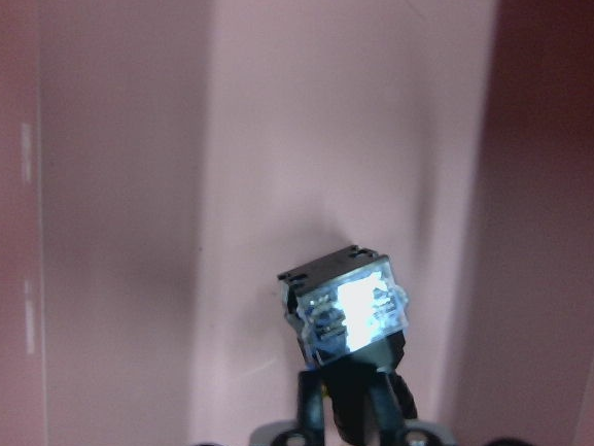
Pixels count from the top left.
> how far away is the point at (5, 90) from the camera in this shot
16.5 cm, roughly.
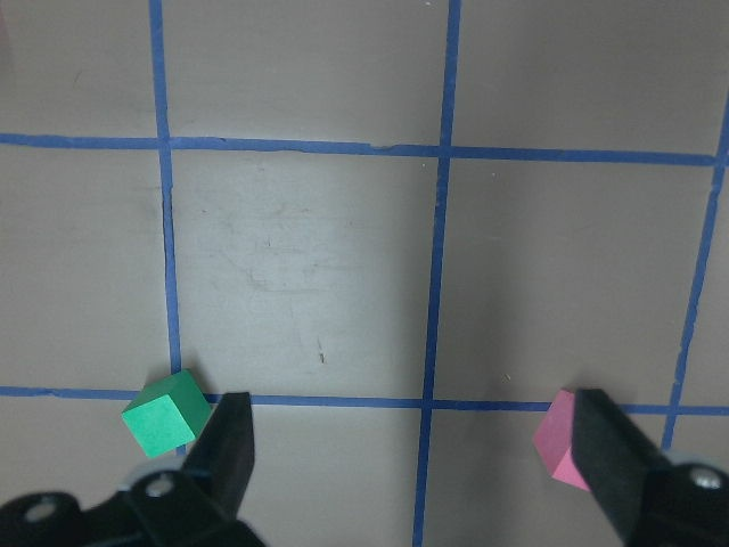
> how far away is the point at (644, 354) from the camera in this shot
50.4 cm, roughly.
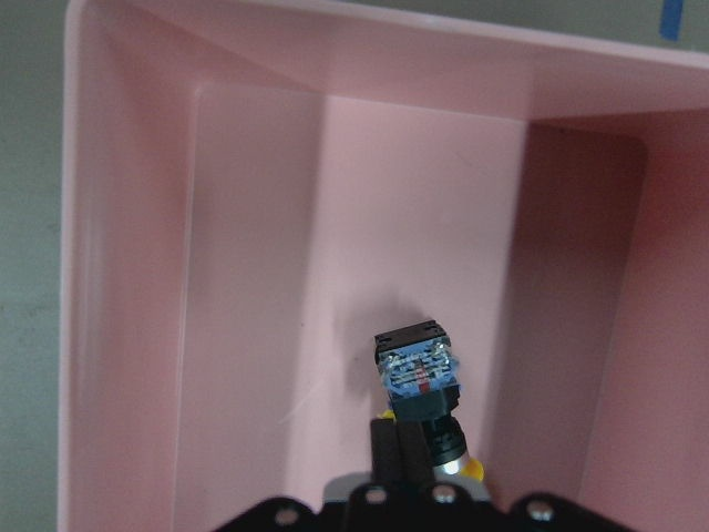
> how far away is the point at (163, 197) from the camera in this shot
21.6 cm, roughly.
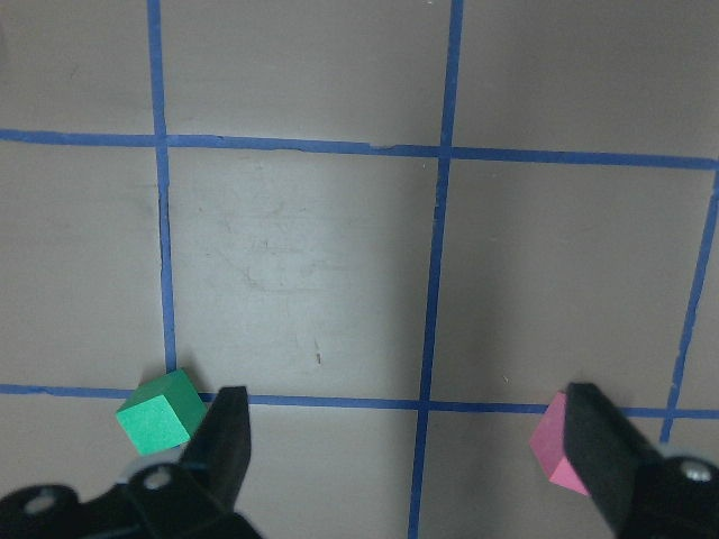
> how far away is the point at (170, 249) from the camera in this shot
46.5 cm, roughly.
